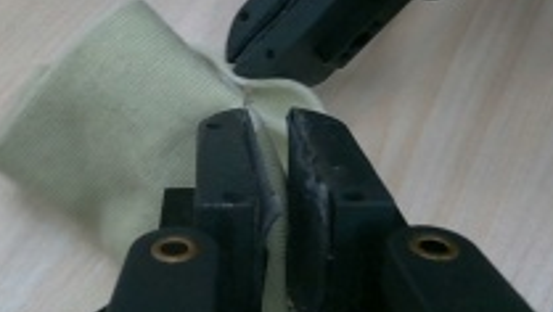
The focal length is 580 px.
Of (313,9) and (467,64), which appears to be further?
(467,64)

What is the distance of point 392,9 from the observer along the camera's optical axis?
0.428ft

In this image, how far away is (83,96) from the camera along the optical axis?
9.3 centimetres

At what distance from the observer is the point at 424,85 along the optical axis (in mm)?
173

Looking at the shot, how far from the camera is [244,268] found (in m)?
0.073

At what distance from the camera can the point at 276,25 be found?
0.135 metres

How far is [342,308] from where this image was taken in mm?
74

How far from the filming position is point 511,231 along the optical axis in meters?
0.161

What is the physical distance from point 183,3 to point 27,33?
1.84 inches

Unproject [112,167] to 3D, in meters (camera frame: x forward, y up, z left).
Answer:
(0.096, -0.002, 0.028)

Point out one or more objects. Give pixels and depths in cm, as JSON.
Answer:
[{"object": "pale sock", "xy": [117, 109], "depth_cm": 9.3}]

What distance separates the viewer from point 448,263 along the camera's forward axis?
0.215ft

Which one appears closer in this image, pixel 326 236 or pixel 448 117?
pixel 326 236

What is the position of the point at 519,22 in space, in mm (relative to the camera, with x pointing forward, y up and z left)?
(187, 43, -77)

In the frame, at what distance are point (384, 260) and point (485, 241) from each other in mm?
102

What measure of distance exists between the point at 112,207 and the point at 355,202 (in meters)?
0.047

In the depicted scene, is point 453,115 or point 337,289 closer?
point 337,289
